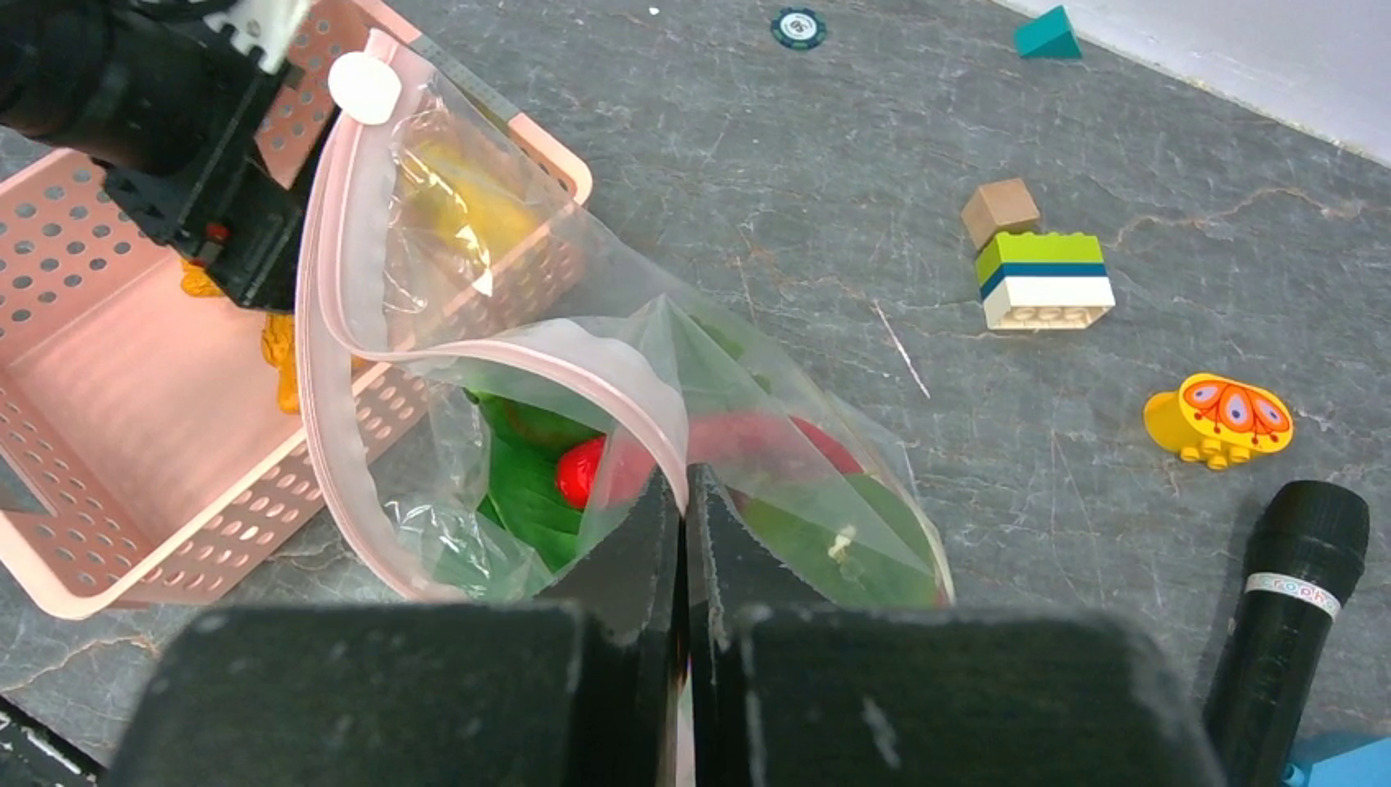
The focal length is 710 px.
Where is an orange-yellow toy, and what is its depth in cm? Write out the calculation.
Location: (1219, 422)
Endpoints: (1206, 462), (1231, 381)
Apparent size = √((1231 - 1206)² + (462 - 381)²) = 85 px
Physical size ≈ 4.8 cm
Depth = focal length × physical size / apparent size = 710 × 4.8 / 85 = 40.1 cm
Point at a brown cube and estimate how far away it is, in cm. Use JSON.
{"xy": [1001, 212], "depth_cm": 43.2}
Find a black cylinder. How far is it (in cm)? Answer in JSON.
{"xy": [1306, 548], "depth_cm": 35.7}
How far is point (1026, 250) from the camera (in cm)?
41.9
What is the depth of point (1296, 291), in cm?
45.9
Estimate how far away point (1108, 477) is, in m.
0.40
